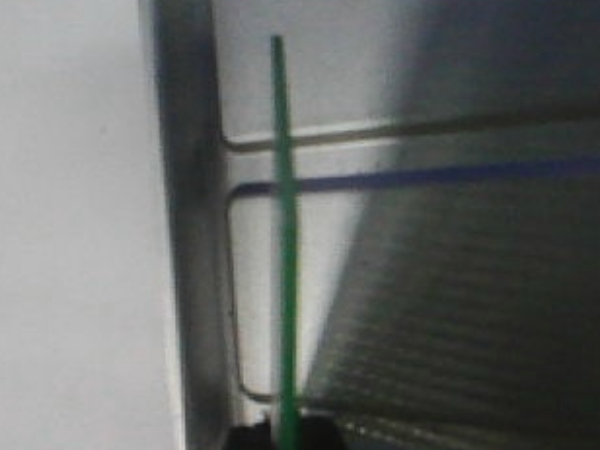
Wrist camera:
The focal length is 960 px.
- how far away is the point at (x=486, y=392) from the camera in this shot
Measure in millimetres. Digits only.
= 142
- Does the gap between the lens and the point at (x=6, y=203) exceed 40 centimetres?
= No
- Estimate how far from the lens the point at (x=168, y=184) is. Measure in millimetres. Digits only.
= 170
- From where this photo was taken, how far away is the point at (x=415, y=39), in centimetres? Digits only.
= 14.5
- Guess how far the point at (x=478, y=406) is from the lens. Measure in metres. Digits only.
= 0.143
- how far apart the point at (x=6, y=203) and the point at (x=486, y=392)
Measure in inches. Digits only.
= 4.7
